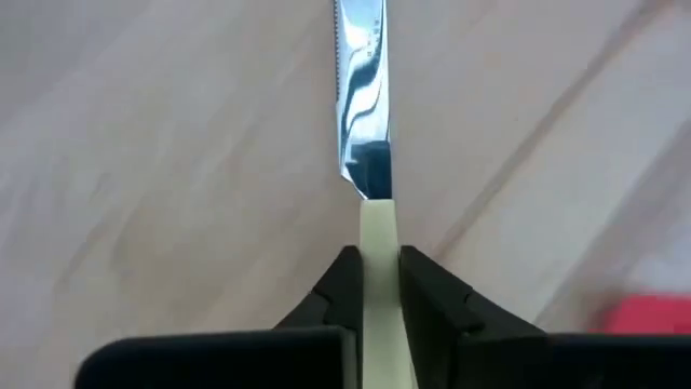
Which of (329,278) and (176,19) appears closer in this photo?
(329,278)

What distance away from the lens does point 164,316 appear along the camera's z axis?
0.393ft

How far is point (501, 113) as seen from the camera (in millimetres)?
141

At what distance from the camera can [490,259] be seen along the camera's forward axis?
135 millimetres

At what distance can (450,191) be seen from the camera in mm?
136

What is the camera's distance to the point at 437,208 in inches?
5.29

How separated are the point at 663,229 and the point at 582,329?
0.183ft

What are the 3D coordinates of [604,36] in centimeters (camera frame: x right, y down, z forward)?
(11.1, -7.0, 15.0)

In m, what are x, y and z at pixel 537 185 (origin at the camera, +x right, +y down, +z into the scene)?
(0.076, -0.005, 0.140)

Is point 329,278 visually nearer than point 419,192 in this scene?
Yes

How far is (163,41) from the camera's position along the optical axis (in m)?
0.128

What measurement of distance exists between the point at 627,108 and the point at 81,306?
22.5 cm

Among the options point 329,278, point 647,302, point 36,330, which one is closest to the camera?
point 329,278

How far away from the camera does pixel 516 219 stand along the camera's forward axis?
138mm

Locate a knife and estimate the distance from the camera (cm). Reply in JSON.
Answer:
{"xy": [363, 88], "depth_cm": 11.2}

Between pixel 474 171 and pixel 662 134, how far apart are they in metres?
0.088

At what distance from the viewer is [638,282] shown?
14.2cm

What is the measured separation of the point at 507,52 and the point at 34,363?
0.678 feet
